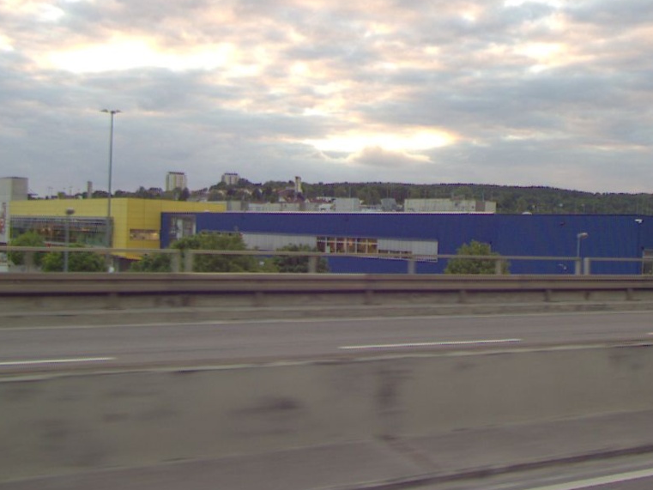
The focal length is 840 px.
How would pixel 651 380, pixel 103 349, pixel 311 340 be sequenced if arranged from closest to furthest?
1. pixel 651 380
2. pixel 103 349
3. pixel 311 340

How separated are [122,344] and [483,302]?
9308mm

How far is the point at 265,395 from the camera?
5.67m

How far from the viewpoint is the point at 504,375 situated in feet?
21.9

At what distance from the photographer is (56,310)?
14.1m

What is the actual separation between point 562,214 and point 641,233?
855 cm

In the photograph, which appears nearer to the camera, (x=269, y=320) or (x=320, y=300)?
(x=269, y=320)

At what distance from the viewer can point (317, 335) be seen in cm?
1242

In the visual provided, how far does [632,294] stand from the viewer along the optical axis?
806 inches

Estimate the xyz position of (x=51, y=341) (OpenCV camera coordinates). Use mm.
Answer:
(-3584, 1215, 11264)

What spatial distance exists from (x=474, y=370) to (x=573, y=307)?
42.7 ft

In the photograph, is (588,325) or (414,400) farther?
(588,325)

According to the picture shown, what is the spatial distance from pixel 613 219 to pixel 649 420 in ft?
234

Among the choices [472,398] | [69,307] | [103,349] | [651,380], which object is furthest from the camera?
[69,307]

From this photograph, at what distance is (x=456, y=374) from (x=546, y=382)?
0.87m

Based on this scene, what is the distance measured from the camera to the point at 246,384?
5627 millimetres

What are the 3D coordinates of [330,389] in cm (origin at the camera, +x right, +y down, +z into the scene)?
(4, 98, 596)

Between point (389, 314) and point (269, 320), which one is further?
point (389, 314)

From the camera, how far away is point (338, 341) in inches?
466

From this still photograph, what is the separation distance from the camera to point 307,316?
15611 millimetres

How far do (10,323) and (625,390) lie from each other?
956 centimetres

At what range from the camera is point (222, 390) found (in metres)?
5.54

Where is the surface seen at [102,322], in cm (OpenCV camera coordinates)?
(-361, 119, 1390)
